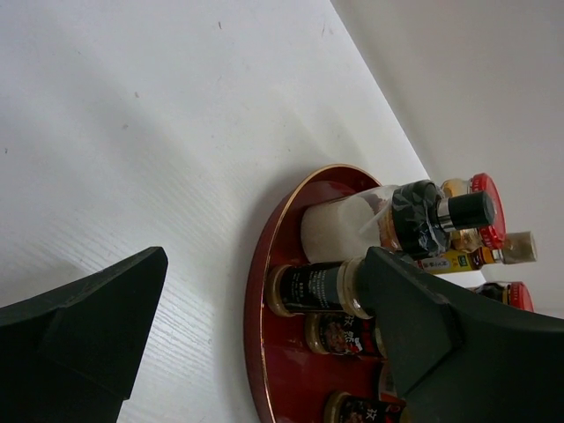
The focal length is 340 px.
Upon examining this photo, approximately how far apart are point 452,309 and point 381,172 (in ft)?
1.329

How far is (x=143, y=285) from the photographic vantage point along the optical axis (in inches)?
5.03

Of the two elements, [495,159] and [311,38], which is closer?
[311,38]

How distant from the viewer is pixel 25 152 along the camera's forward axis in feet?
0.542

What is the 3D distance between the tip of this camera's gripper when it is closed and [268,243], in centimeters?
9.5

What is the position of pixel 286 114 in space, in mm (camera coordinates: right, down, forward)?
(11, -98, 328)

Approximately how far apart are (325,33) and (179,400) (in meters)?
0.417

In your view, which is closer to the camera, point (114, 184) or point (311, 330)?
point (114, 184)

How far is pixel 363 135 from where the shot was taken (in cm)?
44.5

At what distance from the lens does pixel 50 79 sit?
0.179 m

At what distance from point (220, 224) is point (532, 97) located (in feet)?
1.610

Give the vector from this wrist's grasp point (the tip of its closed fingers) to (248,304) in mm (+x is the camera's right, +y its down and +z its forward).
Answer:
(-14, 45, 90)

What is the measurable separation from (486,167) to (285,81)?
43.6 centimetres

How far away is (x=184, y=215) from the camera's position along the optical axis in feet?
0.738

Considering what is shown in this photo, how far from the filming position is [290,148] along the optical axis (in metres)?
0.323

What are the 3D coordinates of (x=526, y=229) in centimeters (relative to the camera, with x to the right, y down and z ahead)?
(48.2, 2.5, 65.3)

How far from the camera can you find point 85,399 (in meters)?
0.090

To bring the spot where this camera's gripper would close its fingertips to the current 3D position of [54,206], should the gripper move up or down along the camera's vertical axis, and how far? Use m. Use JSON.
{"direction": "up", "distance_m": 0.022}

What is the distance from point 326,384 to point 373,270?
196mm

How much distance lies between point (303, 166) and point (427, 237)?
0.458 ft

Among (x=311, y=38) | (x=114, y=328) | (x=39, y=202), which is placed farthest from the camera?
(x=311, y=38)

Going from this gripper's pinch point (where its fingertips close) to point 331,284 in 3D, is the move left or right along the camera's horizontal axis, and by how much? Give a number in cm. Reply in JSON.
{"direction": "right", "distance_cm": 4.1}

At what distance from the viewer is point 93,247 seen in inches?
7.12

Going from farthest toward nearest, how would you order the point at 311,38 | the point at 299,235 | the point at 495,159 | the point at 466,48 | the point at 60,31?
the point at 495,159 > the point at 466,48 > the point at 311,38 > the point at 299,235 > the point at 60,31

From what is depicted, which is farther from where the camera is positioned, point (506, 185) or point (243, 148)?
point (506, 185)

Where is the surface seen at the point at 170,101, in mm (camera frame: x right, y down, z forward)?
(-71, -78, 233)

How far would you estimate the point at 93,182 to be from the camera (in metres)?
0.187
